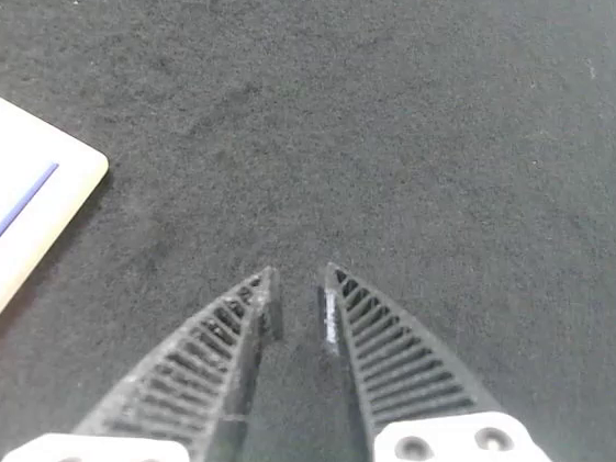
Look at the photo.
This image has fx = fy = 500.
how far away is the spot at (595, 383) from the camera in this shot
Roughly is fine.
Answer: Measured from the camera, the spot at (595, 383) is 20 cm away.
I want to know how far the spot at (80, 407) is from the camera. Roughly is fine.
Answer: The estimated depth of the spot at (80, 407) from the camera is 15 cm.
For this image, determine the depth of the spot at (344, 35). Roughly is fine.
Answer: Seen from the camera, the spot at (344, 35) lies at a depth of 23 cm.
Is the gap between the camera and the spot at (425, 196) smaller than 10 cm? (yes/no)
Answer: No
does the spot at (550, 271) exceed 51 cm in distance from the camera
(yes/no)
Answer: No
